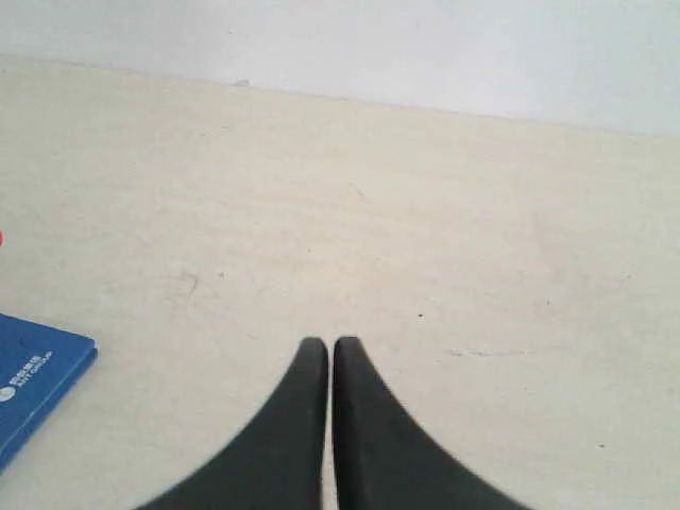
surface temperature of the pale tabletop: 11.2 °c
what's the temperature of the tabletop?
the tabletop is at 11.2 °c.

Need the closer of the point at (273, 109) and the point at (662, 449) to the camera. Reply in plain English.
Going with the point at (662, 449).

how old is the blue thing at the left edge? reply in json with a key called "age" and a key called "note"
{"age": null, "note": "can't tell its age from the photo"}

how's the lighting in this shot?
bright and fairly even

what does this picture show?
a mostly empty pale surface with a dark gripper at the bottom, a blue book-like object at the left and a bit of something red at the left edge.

